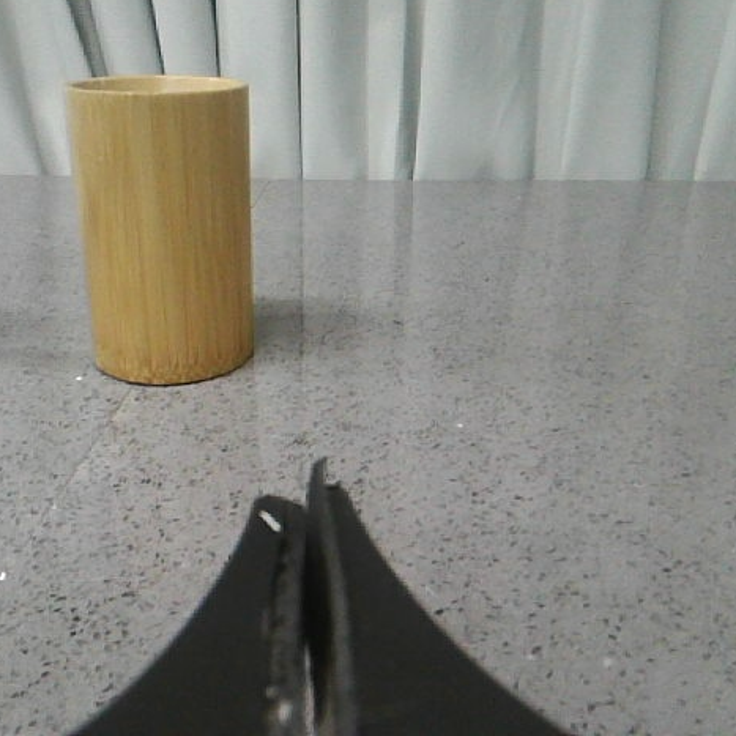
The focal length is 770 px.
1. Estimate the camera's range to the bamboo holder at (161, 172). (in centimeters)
32.2 cm
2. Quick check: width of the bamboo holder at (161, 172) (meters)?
0.074 m
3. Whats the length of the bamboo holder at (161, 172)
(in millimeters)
150 mm
